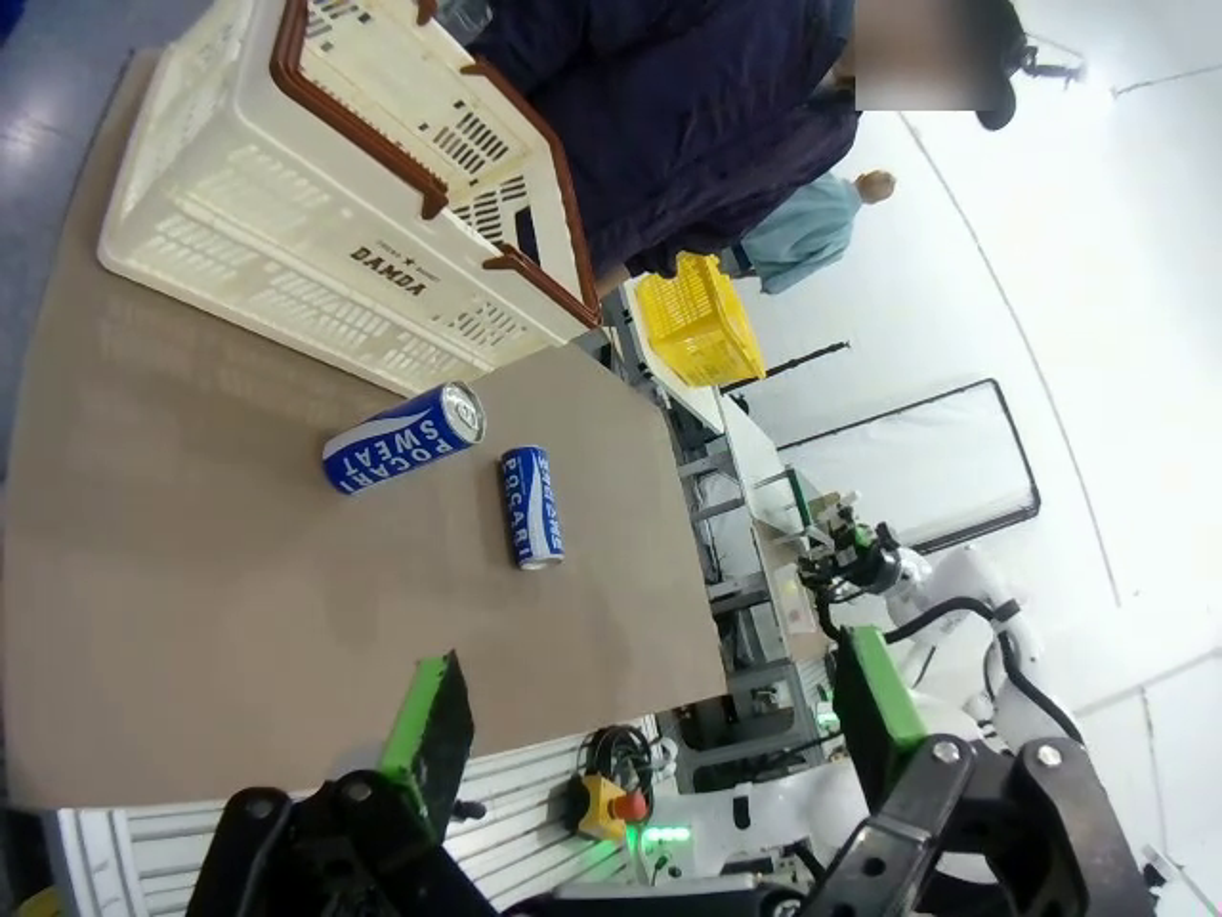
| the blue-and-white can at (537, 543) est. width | 5 centimetres. |
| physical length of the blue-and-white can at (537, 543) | 13 centimetres. |
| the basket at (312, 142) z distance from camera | 34 centimetres. |
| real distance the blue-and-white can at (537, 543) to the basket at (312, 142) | 49 centimetres. |
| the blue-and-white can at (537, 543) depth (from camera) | 74 centimetres. |
